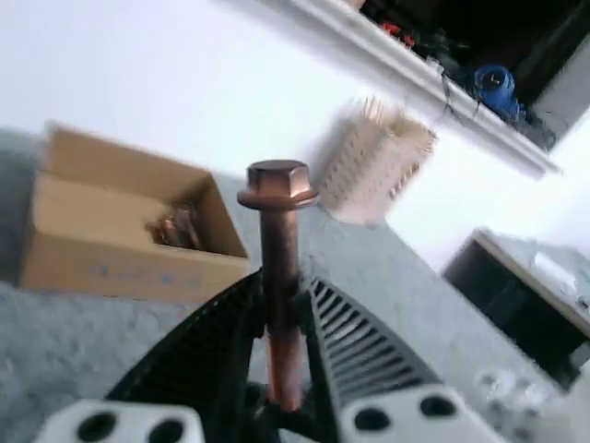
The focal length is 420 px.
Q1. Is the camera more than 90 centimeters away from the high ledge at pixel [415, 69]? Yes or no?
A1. No.

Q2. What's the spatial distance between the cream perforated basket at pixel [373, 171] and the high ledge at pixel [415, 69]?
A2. 14.0 centimeters.

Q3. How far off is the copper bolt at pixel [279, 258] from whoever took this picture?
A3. 11.8 centimeters.

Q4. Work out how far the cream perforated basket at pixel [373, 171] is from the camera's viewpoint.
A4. 57.1 centimeters.

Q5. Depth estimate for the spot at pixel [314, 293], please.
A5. 11.8 centimeters.

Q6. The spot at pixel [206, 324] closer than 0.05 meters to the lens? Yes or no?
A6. No.

